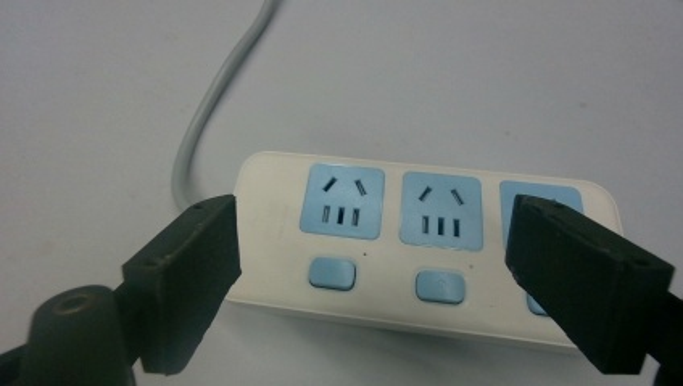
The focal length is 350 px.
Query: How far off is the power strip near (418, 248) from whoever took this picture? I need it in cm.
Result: approx. 14.3 cm
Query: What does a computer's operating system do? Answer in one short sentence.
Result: It manages the computer's hardware and lets other programs run.
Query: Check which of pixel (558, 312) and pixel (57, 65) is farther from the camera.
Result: pixel (57, 65)
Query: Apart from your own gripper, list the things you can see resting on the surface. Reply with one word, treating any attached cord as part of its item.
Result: Extension
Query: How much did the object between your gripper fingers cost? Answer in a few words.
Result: I can't tell from a photo.
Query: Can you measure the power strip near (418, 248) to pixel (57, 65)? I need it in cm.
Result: approx. 27.4 cm
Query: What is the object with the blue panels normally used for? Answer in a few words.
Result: Plugging in several electrical devices.
